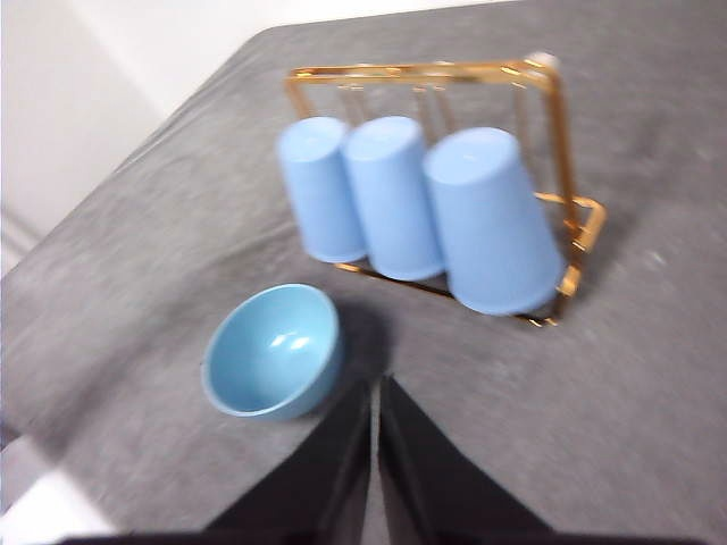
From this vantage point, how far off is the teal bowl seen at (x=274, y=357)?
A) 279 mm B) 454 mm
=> B) 454 mm
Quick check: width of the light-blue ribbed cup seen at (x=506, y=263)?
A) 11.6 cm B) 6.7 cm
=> B) 6.7 cm
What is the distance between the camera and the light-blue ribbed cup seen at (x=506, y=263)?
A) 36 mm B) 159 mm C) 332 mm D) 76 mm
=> C) 332 mm
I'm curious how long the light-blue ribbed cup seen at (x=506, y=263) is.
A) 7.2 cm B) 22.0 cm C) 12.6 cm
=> C) 12.6 cm
